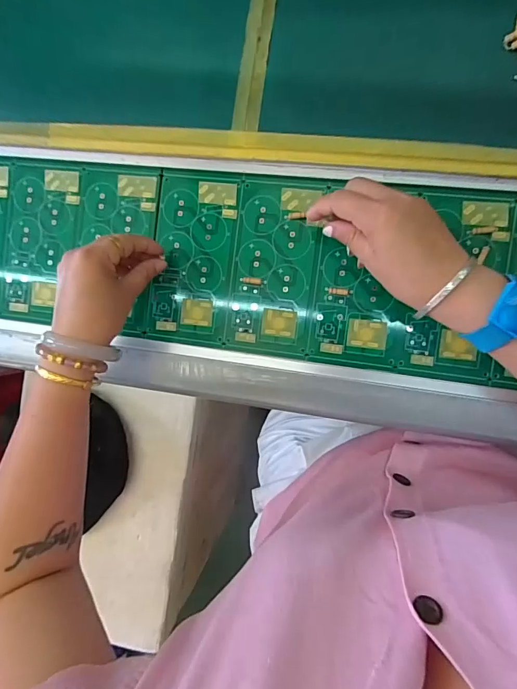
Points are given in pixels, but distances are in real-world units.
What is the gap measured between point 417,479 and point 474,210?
0.775ft

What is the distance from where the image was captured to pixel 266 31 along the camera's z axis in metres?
0.371

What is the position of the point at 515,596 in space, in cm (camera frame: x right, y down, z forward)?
(13.1, 12.8, 21.1)

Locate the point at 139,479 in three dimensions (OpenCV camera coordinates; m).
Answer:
(-0.181, 0.206, 0.633)

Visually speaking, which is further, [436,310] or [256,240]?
[256,240]

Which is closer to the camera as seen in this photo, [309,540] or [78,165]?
[309,540]

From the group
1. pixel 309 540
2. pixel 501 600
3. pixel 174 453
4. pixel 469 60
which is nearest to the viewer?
pixel 501 600

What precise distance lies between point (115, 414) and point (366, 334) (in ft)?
1.356

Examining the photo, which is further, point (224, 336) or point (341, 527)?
point (224, 336)

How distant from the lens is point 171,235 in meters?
0.399

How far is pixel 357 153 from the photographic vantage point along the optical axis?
36.4 centimetres

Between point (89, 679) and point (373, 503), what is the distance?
216 mm

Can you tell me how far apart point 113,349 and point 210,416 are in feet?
1.233

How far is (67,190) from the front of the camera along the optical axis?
0.414m

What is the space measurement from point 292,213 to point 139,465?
45.0 cm

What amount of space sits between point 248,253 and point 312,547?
0.252m

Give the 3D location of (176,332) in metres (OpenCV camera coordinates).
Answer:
(-0.080, -0.012, 0.403)

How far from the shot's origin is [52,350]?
0.325 metres

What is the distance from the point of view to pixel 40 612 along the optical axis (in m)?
0.306

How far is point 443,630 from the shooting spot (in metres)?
0.211

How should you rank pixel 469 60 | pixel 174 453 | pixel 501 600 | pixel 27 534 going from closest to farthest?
pixel 501 600 < pixel 27 534 < pixel 469 60 < pixel 174 453

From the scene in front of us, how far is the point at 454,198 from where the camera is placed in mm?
361

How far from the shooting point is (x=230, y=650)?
22.6 centimetres
